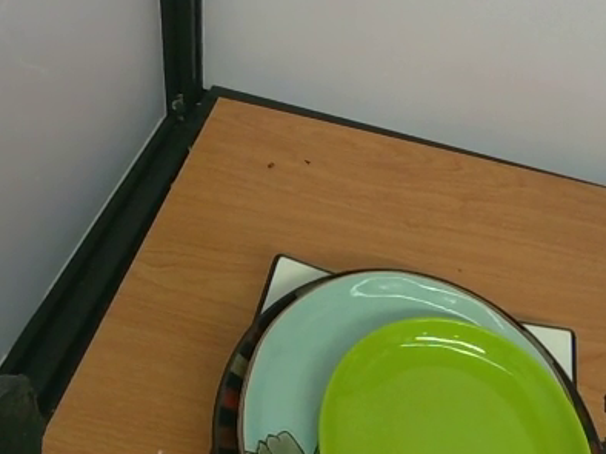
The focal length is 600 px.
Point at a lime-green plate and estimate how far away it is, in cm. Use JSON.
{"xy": [456, 453], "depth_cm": 33.9}
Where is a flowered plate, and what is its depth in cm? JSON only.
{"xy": [349, 305], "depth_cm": 38.8}
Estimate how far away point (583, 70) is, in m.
0.509
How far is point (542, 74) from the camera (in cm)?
52.1
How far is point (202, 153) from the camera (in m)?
0.520
